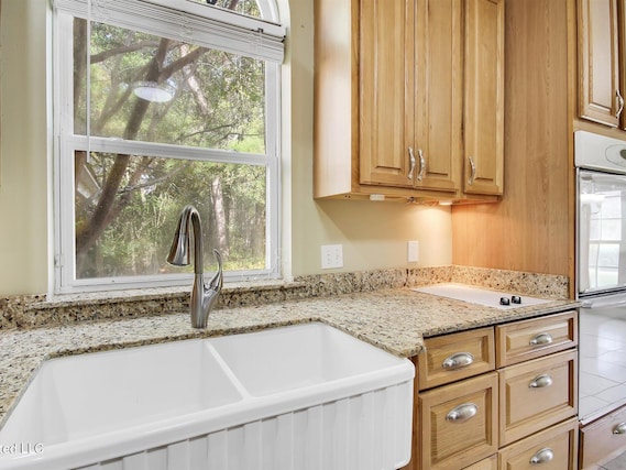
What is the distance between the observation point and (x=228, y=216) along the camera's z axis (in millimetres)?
1583

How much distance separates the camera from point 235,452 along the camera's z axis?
27.1 inches

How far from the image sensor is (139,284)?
138 centimetres

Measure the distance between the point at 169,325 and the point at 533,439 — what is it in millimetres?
1473

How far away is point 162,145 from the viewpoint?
1.43 metres

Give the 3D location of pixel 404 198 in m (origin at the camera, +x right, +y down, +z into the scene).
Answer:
(0.46, -0.19, 1.81)

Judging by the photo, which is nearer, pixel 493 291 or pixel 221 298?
pixel 221 298

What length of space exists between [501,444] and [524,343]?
38 centimetres

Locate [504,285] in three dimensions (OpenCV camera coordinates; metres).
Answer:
(0.99, 0.26, 1.85)

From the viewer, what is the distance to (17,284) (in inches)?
45.0

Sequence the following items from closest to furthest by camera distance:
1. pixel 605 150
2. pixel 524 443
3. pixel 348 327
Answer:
pixel 348 327
pixel 524 443
pixel 605 150

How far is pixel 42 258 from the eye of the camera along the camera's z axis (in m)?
1.18

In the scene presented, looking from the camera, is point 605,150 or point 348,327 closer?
point 348,327

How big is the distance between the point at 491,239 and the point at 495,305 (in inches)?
21.2

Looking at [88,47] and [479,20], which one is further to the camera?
[479,20]

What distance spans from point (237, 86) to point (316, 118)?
40 centimetres

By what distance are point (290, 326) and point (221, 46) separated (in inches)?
48.2

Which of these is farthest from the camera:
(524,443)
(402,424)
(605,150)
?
(605,150)

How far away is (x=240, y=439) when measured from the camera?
69 cm

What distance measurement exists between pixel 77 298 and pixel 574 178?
2.08 meters

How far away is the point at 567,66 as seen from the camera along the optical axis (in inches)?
63.3

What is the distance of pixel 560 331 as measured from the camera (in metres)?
1.53

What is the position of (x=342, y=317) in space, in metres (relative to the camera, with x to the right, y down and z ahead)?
(0.11, 0.30, 1.29)
